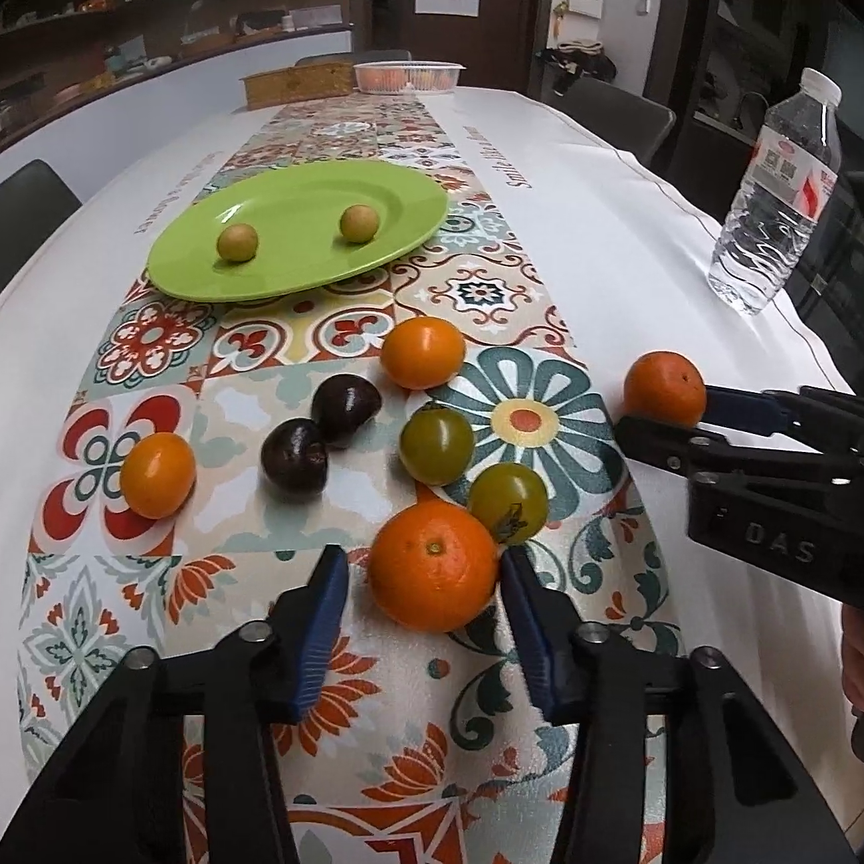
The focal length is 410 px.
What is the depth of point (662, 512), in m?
0.150
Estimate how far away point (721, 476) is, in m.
0.090
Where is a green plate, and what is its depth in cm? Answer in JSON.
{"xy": [293, 208], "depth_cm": 27.1}
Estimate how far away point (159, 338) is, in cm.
19.9
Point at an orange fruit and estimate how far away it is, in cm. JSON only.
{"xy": [433, 562], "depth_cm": 10.6}
